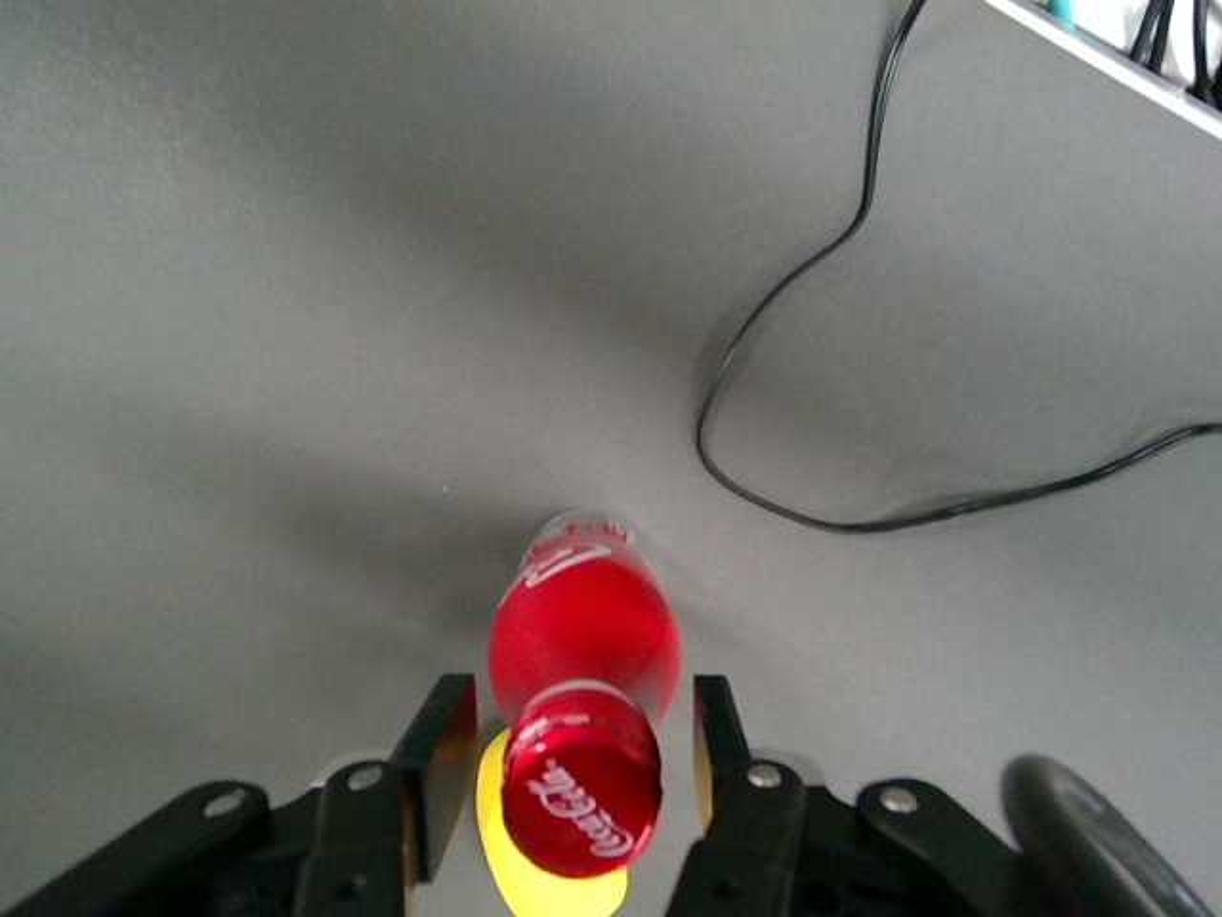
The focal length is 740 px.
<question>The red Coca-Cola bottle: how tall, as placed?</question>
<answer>approx. 7.2 in</answer>
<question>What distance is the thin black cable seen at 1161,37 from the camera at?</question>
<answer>approx. 11.9 in</answer>
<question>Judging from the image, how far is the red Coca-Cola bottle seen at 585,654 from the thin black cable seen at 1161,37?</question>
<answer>approx. 13.7 in</answer>
